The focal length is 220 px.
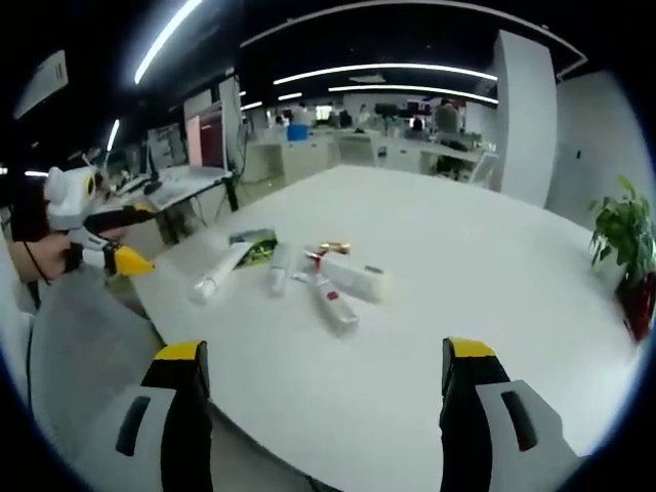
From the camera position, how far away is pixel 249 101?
448.9 centimetres

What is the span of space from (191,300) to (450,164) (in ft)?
11.360

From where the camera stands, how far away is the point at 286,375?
0.764ft

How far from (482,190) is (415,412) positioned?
3.480 ft

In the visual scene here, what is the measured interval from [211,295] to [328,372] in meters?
0.255

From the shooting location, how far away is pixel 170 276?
16.04 inches

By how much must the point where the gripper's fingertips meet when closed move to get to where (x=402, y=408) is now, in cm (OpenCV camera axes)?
(7.7, 12.7, 5.6)

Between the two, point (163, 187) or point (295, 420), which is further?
point (163, 187)

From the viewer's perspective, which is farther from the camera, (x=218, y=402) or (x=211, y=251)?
(x=211, y=251)

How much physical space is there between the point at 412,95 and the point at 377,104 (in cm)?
95.5

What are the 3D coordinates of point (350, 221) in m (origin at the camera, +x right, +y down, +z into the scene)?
(0.068, -0.068, 0.573)

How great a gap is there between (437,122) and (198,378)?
4.444m

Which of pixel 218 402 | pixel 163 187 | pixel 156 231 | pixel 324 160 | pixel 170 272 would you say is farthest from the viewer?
pixel 324 160

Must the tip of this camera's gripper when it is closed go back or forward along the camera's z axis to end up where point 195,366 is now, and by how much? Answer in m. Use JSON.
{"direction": "back", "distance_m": 0.055}

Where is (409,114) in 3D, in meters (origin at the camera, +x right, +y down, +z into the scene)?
(1.993, -3.121, 4.113)

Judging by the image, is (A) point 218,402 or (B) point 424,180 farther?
(B) point 424,180

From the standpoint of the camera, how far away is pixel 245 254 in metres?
0.460

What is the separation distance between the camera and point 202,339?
0.274m

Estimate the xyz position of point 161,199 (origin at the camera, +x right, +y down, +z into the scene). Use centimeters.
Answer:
(-50.6, -14.9, 52.4)

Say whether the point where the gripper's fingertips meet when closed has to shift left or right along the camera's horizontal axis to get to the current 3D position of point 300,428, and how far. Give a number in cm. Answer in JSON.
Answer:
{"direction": "left", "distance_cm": 3.7}

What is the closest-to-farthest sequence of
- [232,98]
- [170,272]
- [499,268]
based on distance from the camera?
[499,268]
[170,272]
[232,98]

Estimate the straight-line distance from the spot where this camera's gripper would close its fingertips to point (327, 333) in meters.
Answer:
0.173

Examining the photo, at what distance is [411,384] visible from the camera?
208mm

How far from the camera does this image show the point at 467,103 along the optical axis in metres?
3.537

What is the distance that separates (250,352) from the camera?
26.1cm

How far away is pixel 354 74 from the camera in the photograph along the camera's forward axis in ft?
14.205

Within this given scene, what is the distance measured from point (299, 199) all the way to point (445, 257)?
20.41 inches
